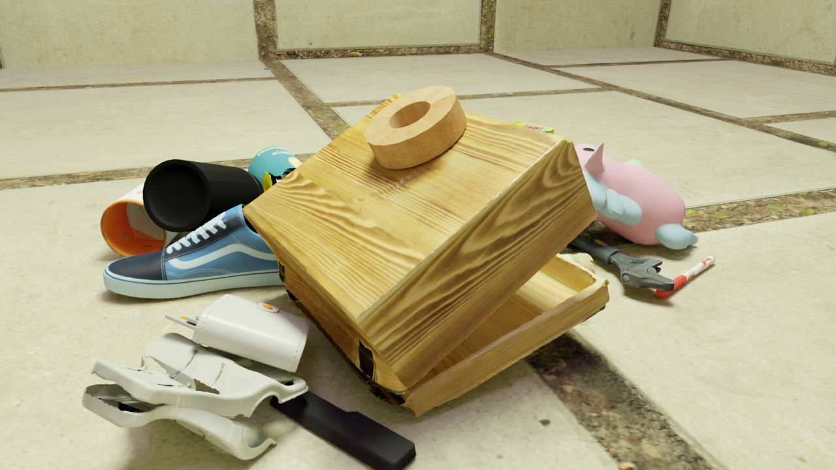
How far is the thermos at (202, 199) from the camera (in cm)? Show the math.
Edge pixels: (149, 218), (247, 171)
Actual size across the line of sight ≈ 14.4 cm
Apparent size = √((247 - 149)² + (218 - 171)²) = 109 px
Focal length ≈ 600 px
Depth = focal length × actual size / apparent size = 600 × 14.4 / 109 = 79.3 cm
